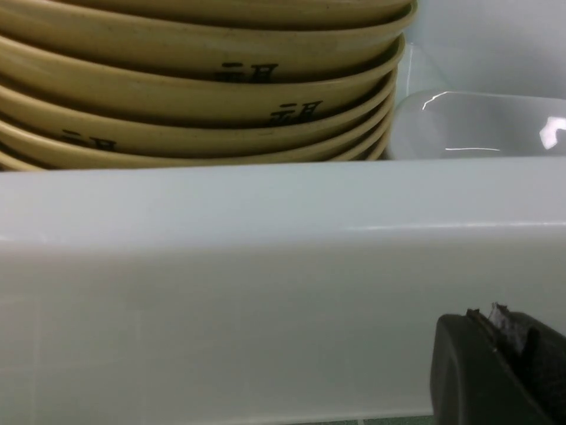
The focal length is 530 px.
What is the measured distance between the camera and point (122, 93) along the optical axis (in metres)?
0.169

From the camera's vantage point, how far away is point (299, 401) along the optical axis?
182 millimetres

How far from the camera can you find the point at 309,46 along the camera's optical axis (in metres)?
0.174

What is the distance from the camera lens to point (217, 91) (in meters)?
0.170

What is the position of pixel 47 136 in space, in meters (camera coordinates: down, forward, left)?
(-0.027, 0.187, 0.082)

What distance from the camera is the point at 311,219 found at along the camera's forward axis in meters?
0.120

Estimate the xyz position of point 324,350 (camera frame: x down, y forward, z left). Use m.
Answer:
(0.040, 0.155, -0.012)

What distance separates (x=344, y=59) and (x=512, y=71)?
0.881 feet

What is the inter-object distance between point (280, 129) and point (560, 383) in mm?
122

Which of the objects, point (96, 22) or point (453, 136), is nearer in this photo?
point (96, 22)

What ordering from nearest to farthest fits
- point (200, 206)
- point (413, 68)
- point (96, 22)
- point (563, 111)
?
1. point (200, 206)
2. point (96, 22)
3. point (563, 111)
4. point (413, 68)

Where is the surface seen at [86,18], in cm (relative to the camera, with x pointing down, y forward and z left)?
(-5.6, 15.4, 5.6)

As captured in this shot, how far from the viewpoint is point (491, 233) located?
12.3 cm

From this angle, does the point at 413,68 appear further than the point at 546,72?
Yes

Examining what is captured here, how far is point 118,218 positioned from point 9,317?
0.133 feet

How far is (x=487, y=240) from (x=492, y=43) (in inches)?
14.30

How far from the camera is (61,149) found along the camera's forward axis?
0.594ft

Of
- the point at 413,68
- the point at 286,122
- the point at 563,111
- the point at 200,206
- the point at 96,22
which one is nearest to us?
the point at 200,206

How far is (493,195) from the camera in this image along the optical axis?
0.126 metres

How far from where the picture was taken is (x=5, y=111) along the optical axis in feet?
0.617

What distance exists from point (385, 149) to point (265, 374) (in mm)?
149

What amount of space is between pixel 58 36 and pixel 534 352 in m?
0.152

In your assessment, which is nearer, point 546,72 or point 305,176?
point 305,176
